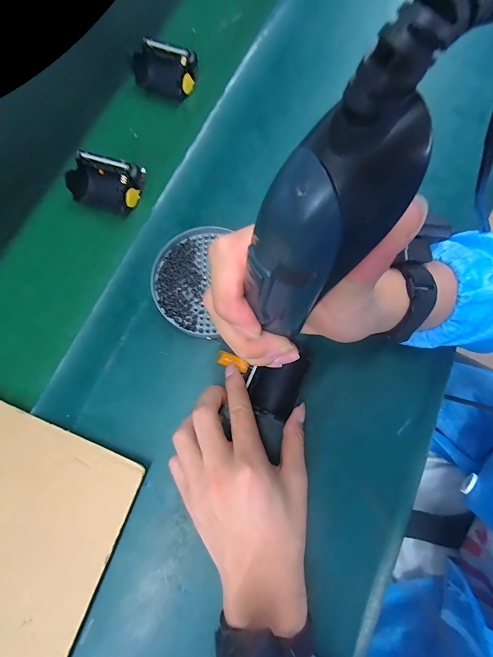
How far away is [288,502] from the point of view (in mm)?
242

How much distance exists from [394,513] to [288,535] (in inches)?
4.73

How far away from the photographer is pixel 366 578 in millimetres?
280

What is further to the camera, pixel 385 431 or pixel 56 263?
pixel 56 263

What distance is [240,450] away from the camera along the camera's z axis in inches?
9.47

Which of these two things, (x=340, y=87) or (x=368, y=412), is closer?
(x=368, y=412)

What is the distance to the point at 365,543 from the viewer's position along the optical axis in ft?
0.946

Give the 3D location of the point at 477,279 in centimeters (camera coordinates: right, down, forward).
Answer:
(17.7, -3.7, 24.5)

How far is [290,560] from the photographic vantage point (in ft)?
0.755

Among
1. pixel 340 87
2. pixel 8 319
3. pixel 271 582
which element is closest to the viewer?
pixel 271 582

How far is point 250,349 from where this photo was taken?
165 mm

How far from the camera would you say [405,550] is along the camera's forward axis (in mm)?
368

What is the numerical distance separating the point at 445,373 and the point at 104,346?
1.116 feet

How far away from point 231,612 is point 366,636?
0.124 meters

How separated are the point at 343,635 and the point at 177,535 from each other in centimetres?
16.0

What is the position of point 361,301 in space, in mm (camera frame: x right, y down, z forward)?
(54, -13, 151)

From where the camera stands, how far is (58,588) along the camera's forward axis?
0.320 m

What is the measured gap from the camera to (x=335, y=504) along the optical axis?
299 millimetres

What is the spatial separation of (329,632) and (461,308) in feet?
0.938

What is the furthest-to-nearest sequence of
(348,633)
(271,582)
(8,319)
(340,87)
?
(340,87) → (8,319) → (348,633) → (271,582)

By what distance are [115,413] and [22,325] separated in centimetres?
14.7

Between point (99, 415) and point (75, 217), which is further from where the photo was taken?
point (75, 217)

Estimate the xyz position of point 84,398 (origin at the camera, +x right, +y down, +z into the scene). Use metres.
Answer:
(-0.158, 0.069, 0.312)
